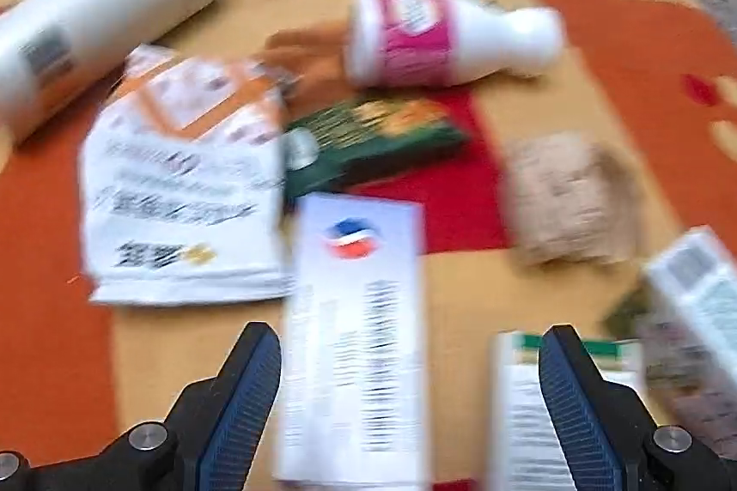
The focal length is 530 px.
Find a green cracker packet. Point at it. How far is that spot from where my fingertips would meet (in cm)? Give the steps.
Where the fingertips would meet: at (407, 346), depth ≈ 13.1 cm
Green cracker packet: at (356, 142), depth ≈ 22.3 cm
Ahead = object depth − fingertip depth = 22.3 − 13.1 = 9.2 cm
Right of the fingertips ≈ -2.2 cm
Down from the fingertips ≈ -6.3 cm
Straight-line distance = √(ahead² + right² + down²) = √(9.2² + (-2.2)² + (-6.3)²) = 11.4 cm
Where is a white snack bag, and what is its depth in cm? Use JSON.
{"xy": [184, 146], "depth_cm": 20.0}
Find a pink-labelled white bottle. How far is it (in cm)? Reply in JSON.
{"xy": [404, 37], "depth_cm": 24.0}
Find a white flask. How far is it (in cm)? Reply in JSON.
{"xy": [40, 52], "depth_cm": 19.9}
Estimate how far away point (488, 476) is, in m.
0.142
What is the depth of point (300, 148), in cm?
22.2
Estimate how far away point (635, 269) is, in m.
0.221
